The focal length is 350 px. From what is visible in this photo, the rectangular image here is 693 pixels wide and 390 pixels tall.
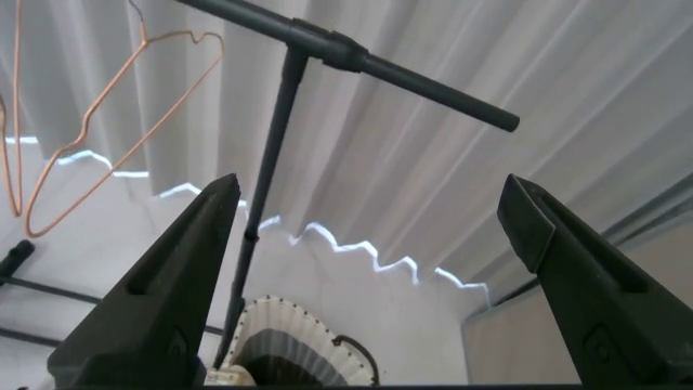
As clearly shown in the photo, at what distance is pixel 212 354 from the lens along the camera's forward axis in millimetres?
1121

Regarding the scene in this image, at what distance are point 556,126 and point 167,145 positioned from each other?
1278 millimetres

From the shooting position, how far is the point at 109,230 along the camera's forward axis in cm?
126.2

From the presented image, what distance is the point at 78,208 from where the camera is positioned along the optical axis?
126.7cm

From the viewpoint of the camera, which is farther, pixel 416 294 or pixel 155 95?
pixel 416 294

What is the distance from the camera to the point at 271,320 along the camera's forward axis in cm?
90.3

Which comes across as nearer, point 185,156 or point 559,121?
point 559,121

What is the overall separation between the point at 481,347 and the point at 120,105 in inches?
63.10

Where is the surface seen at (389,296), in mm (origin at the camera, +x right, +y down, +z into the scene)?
(207, 441, 1478)

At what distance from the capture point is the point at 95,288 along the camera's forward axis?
113.5cm

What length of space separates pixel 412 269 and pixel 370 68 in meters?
1.365

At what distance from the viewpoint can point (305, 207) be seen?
4.408 ft

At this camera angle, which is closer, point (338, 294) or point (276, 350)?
point (276, 350)

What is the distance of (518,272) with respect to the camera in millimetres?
1489

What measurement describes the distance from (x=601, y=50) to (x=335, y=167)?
0.795 m

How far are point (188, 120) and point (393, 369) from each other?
116.4 cm

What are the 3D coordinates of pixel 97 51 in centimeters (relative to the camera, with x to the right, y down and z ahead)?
(-72.0, -41.9, 103.2)

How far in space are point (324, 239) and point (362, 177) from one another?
0.423 m

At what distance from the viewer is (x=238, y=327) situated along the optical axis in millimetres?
781

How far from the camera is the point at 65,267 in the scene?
1.144 metres

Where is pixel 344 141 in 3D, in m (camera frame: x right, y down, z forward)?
(0.014, -0.163, 1.110)
